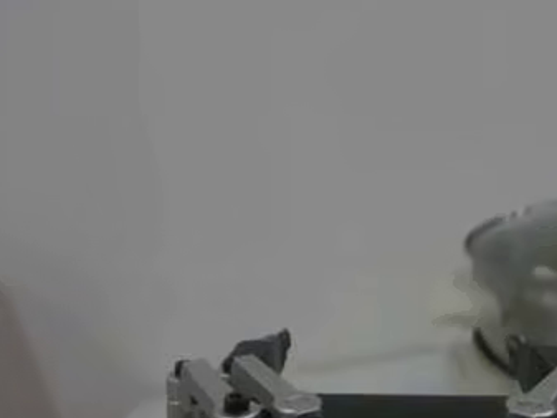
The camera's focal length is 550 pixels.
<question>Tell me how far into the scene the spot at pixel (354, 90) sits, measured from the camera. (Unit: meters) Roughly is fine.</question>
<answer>Close to 0.68 m.</answer>
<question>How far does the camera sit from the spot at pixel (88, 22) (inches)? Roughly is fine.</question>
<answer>The camera is 28 in from the spot at pixel (88, 22).</answer>
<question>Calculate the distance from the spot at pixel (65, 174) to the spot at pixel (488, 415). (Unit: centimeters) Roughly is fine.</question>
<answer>roughly 69 cm</answer>
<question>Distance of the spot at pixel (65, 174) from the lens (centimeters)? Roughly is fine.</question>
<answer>The camera is 75 cm from the spot at pixel (65, 174).</answer>
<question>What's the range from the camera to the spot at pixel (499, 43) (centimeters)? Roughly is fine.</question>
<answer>The camera is 65 cm from the spot at pixel (499, 43).</answer>
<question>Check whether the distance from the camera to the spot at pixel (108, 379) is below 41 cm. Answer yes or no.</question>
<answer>No</answer>
